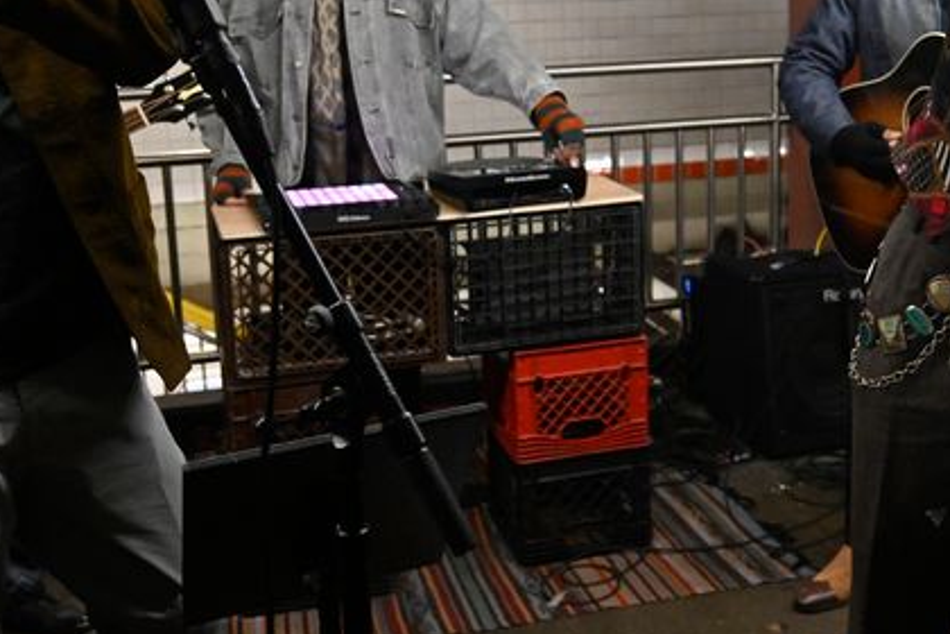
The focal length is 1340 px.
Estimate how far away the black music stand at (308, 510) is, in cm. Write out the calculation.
Edge pixels: (183, 544), (482, 485)
True size ~ 31.3 cm
Size in the image = sqrt((482 - 183)**2 + (544 - 485)**2) = 305 px
Depth = focal length * true size / size in the image = 1340 * 31.3 / 305 = 137.5 cm
